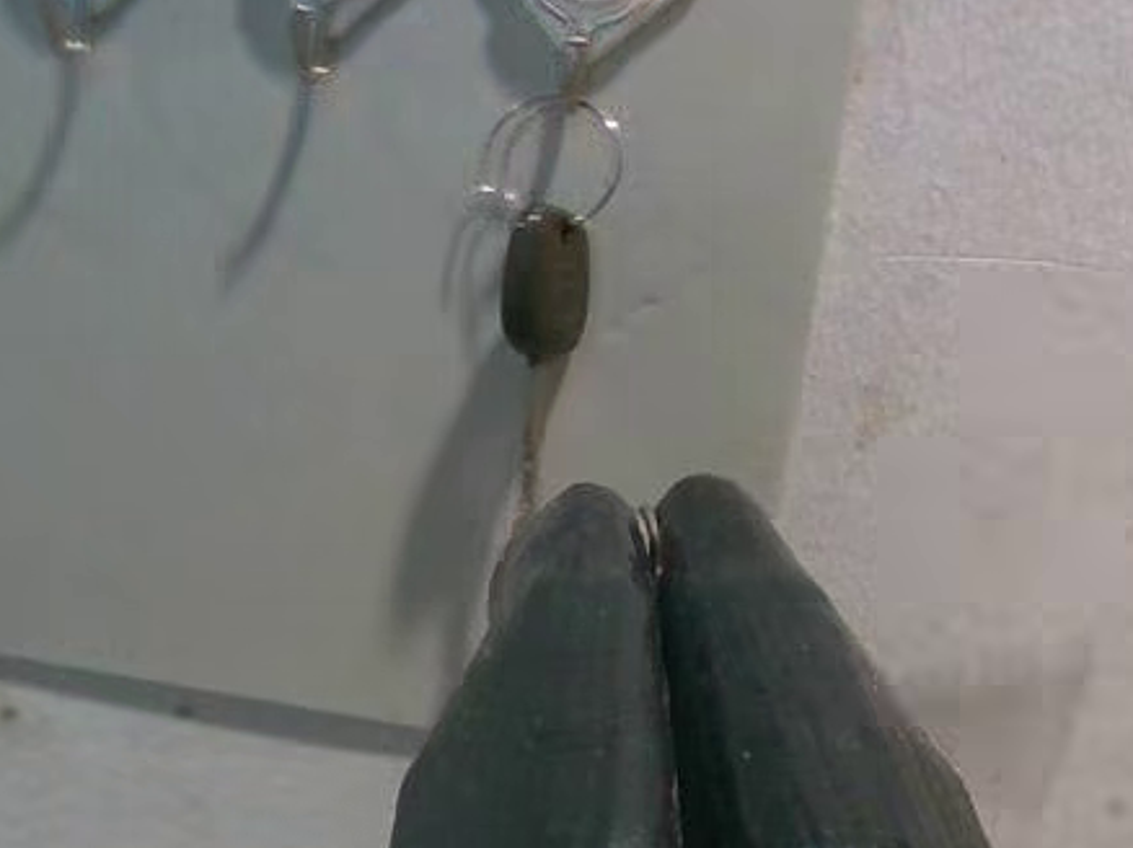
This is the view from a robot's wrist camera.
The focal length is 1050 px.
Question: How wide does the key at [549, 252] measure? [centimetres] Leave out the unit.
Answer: 1.9

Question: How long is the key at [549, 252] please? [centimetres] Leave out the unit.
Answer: 3.3

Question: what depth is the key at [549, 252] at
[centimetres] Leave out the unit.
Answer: 22.9

